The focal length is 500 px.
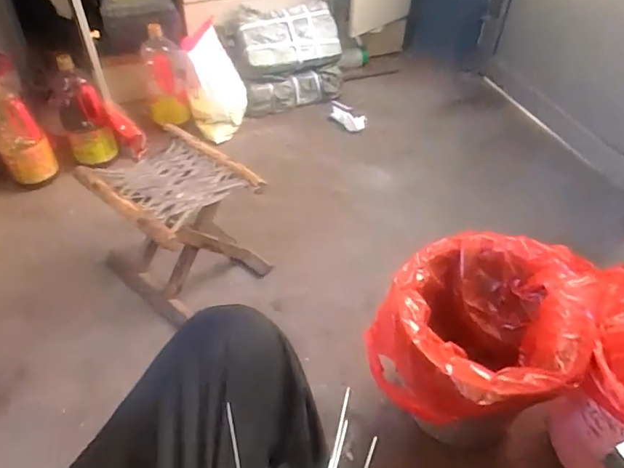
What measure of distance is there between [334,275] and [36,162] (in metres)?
0.74

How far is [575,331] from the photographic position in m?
0.66

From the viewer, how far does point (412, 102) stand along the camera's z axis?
155.1 cm

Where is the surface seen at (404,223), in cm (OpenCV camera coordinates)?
(21.7, -2.5, 117.3)

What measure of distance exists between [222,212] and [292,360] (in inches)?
27.60

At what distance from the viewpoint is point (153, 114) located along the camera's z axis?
137.7 cm

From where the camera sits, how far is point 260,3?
4.449 feet

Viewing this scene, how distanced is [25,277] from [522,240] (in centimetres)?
95.7

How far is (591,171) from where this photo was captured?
118.3 centimetres

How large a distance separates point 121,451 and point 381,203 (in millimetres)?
909

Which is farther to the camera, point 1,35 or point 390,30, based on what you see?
point 390,30

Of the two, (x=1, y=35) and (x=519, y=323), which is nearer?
(x=519, y=323)

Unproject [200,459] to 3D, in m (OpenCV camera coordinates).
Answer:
(-0.087, 0.176, 0.389)

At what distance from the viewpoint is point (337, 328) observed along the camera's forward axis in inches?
37.63

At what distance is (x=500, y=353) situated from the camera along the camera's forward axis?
2.635 ft

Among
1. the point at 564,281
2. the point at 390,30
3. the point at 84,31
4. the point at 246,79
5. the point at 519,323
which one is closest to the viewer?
the point at 564,281

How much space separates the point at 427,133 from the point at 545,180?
0.39 m

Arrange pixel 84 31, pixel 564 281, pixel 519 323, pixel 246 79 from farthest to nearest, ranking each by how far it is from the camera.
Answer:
1. pixel 246 79
2. pixel 84 31
3. pixel 519 323
4. pixel 564 281

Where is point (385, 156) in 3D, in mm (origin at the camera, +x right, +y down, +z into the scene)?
(204, -215, 1375)

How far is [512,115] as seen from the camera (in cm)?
149.2

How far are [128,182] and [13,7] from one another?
770 mm

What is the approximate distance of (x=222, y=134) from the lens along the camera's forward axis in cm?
135.7

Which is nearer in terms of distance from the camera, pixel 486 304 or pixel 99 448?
pixel 99 448
